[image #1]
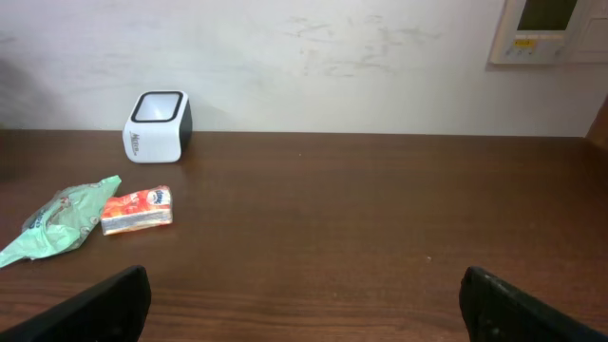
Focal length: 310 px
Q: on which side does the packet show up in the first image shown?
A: Left
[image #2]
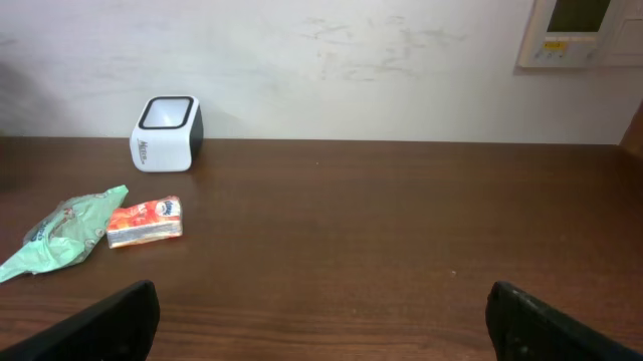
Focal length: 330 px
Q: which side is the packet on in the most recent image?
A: Left
